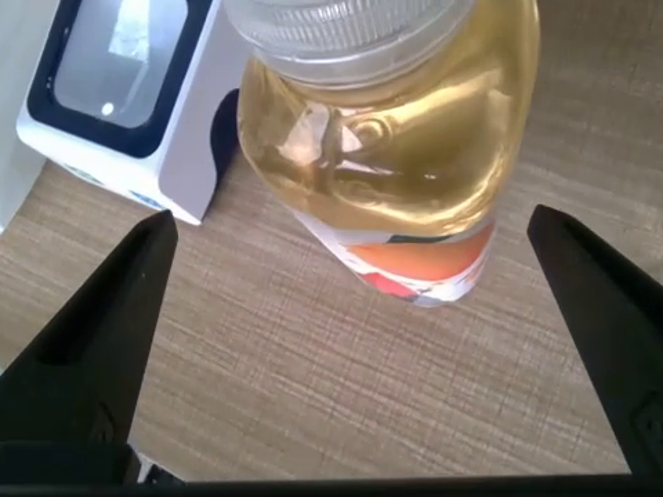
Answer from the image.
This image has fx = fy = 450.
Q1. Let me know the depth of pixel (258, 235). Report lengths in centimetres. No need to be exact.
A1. 25 cm

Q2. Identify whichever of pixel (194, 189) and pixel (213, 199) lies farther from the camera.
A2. pixel (213, 199)

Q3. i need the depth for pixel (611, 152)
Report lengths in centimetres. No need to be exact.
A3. 23 cm

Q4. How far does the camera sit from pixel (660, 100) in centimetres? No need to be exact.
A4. 24 cm

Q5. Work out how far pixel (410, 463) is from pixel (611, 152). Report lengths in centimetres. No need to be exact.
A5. 18 cm

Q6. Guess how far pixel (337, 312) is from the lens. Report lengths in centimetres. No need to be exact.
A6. 23 cm

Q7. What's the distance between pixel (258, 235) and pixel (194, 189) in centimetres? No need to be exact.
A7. 4 cm

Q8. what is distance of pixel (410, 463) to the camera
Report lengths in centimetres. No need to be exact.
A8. 21 cm

